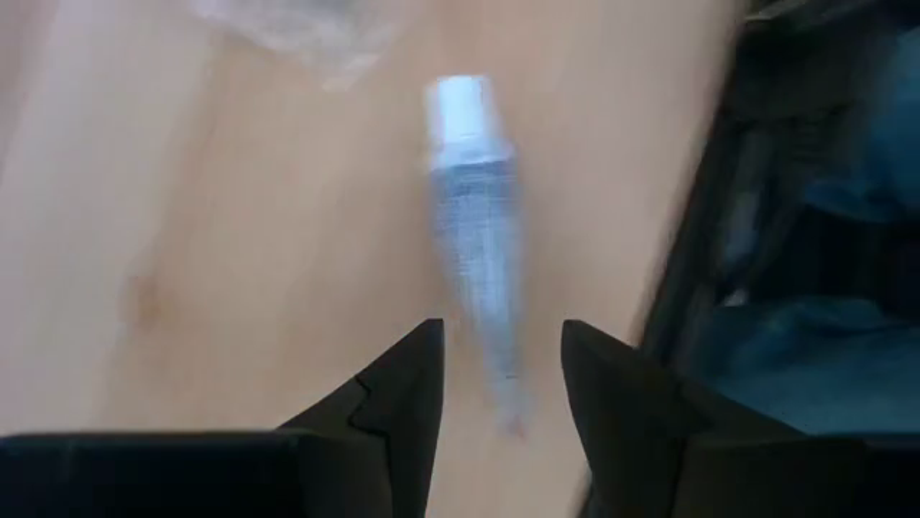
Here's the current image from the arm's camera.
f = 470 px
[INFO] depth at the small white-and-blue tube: 13 centimeters.
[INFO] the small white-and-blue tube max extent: 9 centimeters.
